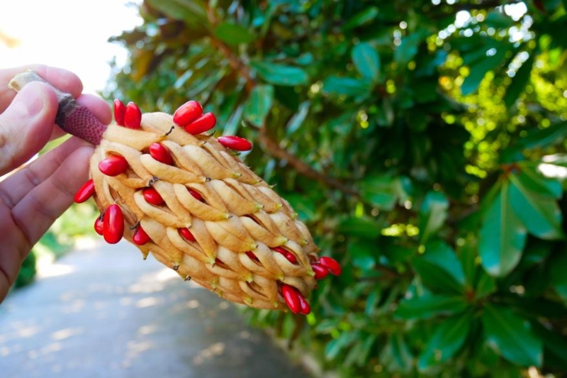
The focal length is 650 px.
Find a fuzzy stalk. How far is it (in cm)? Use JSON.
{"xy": [66, 110], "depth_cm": 22.1}
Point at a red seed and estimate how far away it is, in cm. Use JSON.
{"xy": [113, 224], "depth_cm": 19.7}
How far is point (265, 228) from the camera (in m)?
0.204
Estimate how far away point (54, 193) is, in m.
0.265
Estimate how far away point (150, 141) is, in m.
0.205
